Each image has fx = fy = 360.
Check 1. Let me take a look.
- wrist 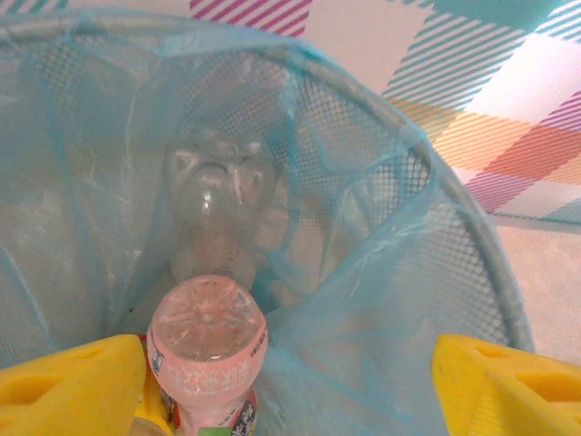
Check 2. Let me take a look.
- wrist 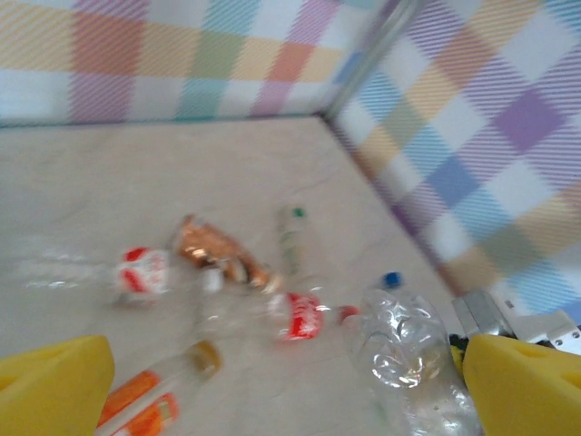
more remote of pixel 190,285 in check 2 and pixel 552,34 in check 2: pixel 552,34 in check 2
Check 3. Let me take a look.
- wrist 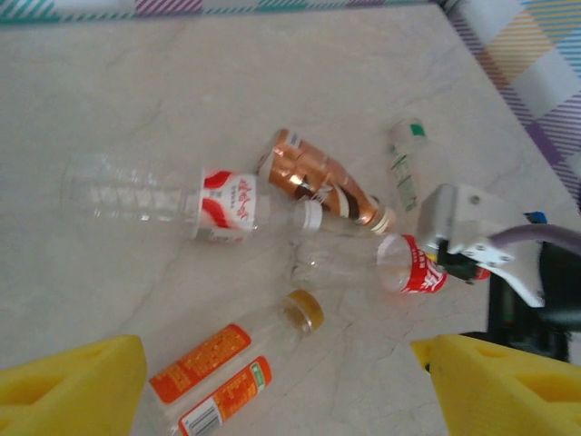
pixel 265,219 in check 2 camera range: 61 cm
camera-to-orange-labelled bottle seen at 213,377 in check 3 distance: 25 cm
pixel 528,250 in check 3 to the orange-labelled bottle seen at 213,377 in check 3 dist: 23 cm
